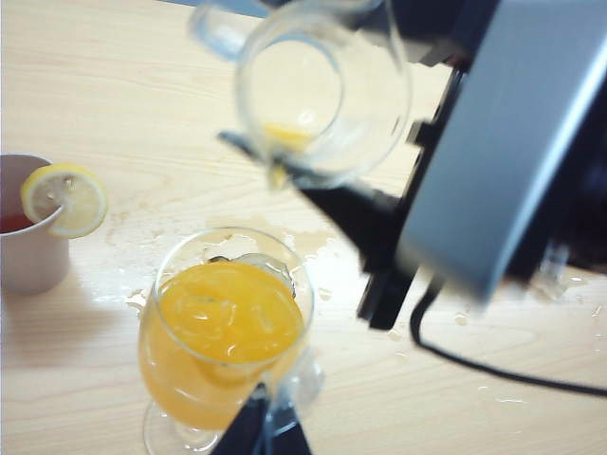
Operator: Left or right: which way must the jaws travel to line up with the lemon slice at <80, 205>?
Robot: Left.
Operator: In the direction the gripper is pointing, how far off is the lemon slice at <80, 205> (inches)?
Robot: 8.1 inches.
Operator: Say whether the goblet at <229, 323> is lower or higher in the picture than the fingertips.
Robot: Higher.
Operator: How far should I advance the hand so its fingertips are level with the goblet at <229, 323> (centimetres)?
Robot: 8.9 centimetres.
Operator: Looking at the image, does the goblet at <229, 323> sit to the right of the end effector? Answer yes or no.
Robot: No.
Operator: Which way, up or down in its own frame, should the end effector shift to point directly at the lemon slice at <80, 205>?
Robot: Down.
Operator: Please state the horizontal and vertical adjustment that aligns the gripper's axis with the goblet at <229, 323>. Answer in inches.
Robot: Left 1.2 inches, down 2.2 inches.
